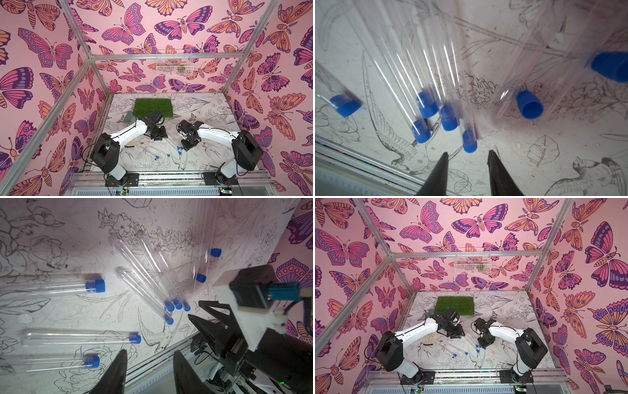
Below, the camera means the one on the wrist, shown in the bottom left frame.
<question>Camera distance of the blue stopper at (178, 305)?
A) 23.4 centimeters
B) 7.3 centimeters
C) 13.1 centimeters</question>
<answer>A</answer>
<question>sideways offset the blue stopper at (178, 305) vs gripper
A) right by 5.7 centimeters
B) left by 5.7 centimeters</question>
<answer>A</answer>
